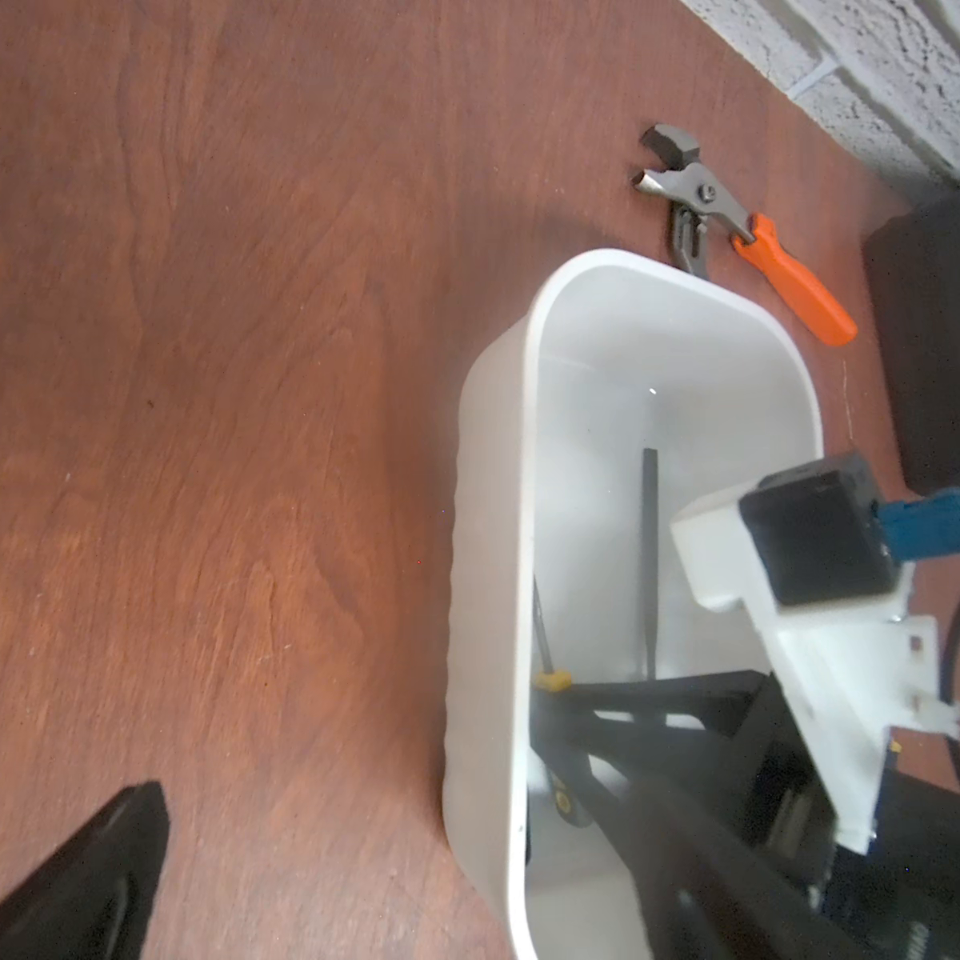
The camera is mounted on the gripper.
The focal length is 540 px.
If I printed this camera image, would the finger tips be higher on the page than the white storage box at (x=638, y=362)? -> No.
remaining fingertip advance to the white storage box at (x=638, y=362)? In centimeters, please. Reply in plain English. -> The axial distance from the jaws to the white storage box at (x=638, y=362) is 20.6 centimeters.
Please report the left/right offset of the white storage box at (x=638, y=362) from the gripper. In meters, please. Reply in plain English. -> Relative to the jaws, the side-to-side position of the white storage box at (x=638, y=362) is 0.118 meters to the right.
